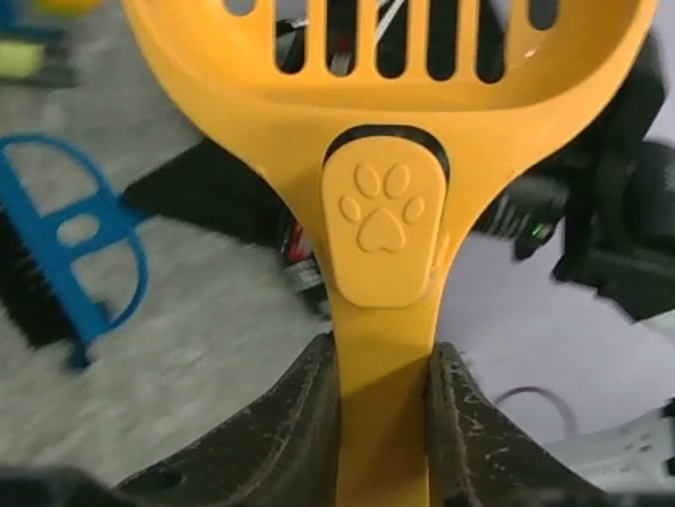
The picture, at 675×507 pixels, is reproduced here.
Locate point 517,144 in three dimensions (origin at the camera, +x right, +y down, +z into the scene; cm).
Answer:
(3.3, -2.0, 12.4)

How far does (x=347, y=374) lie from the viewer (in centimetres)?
13.6

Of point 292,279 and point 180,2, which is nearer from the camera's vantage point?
point 180,2

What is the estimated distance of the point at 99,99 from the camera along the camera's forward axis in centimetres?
62.0

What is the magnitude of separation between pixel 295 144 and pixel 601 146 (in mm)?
215

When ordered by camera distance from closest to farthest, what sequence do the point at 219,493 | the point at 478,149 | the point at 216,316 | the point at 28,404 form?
the point at 219,493, the point at 478,149, the point at 28,404, the point at 216,316

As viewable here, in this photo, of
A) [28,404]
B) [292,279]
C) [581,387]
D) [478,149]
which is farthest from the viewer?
[581,387]

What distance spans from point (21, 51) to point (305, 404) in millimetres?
512

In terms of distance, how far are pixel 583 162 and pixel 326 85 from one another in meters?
0.208

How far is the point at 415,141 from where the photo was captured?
0.394ft

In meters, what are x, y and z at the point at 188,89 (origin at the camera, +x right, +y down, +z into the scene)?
(-0.025, -0.028, 0.126)

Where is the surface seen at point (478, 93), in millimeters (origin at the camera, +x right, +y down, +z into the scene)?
(27, -30, 131)

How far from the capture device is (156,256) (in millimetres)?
617

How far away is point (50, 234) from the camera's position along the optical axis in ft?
1.178

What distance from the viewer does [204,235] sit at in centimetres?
66.5

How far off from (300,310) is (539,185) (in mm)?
445

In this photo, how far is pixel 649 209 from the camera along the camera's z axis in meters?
0.316

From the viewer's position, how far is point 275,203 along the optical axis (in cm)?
33.9

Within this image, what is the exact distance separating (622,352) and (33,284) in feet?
2.318

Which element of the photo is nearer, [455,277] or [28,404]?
[28,404]

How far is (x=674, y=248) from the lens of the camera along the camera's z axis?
31.5cm

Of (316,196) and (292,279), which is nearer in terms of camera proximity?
(316,196)

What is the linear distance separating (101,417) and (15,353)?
0.077 metres
